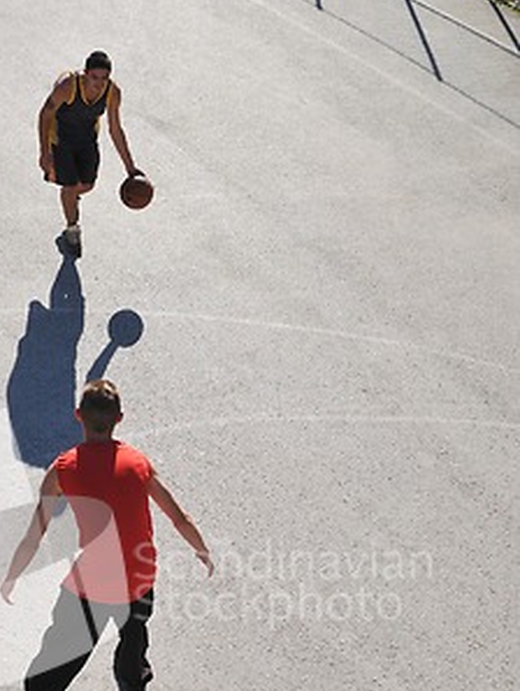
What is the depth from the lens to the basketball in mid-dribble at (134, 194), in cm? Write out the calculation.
Edges: (137, 172), (137, 210)
True span across the view: about 28.5 cm
Apparent span = 210 - 172 = 38 px
Focal length: about 1380 px
Distance = focal length * true span / apparent span = 1380 * 28.5 / 38 = 1035.0 cm
